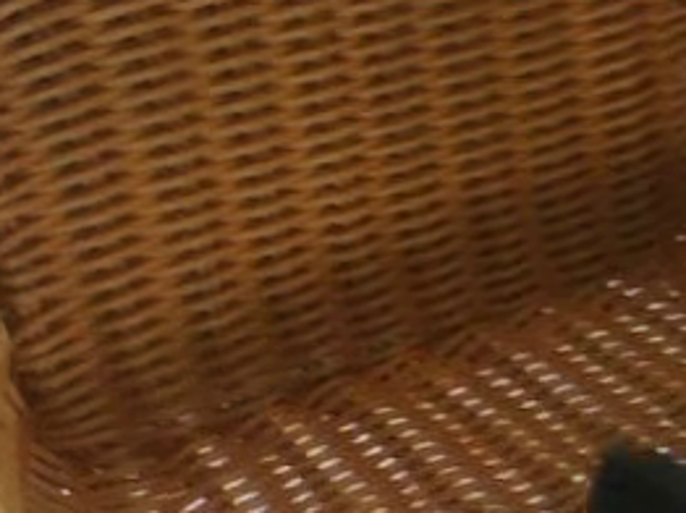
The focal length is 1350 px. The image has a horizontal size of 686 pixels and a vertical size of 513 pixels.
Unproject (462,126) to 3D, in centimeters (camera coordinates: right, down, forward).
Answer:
(3.1, -3.4, 35.8)

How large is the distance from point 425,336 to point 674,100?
9.5 centimetres

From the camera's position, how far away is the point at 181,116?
1.047 feet

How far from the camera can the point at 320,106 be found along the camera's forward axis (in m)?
0.338

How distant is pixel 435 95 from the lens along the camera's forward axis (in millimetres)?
352

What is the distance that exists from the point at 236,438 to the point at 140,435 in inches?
1.01

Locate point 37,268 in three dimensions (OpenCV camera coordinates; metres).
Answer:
(-0.071, 0.003, 0.308)

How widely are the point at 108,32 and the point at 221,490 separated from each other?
0.113 m

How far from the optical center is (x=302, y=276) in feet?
1.130

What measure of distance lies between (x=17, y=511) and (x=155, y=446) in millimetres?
71

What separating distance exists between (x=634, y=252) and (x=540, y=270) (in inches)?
1.18

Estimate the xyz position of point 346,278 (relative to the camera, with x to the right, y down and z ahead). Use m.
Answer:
(0.001, 0.006, 0.351)

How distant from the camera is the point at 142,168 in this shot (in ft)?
1.036

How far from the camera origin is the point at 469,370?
362mm

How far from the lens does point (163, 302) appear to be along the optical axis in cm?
32.6

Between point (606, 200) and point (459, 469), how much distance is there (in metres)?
0.096

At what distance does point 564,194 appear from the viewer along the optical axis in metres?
0.376

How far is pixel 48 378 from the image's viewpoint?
0.315 metres
